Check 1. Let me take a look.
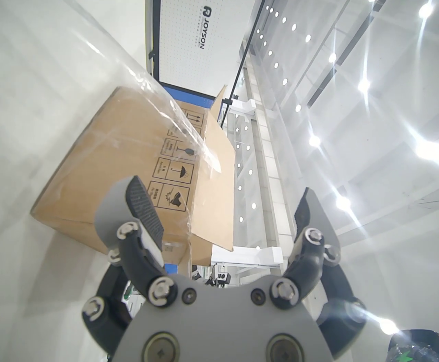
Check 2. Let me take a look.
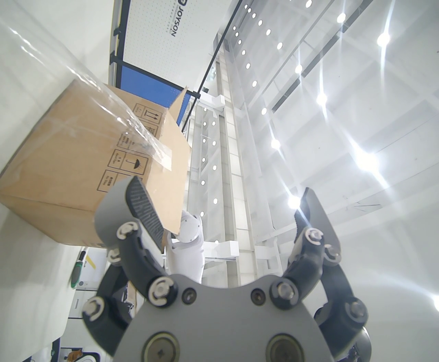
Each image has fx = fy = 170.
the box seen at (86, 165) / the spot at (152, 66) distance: 2.381 metres.
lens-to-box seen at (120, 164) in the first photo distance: 0.203 metres.
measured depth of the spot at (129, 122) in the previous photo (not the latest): 0.235 metres.
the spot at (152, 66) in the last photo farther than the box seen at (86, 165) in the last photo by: 1.779 metres.
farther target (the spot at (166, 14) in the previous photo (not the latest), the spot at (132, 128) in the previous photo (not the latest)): The spot at (166, 14) in the previous photo (not the latest).
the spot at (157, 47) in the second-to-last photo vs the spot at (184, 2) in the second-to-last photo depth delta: 0.328 metres.
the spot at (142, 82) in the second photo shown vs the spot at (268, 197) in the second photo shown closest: The spot at (142, 82) in the second photo shown.
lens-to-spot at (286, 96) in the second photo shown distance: 7.253 metres.
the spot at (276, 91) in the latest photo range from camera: 7.784 metres.
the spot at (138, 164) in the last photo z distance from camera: 0.251 metres.
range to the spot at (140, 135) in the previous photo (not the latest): 0.229 metres.
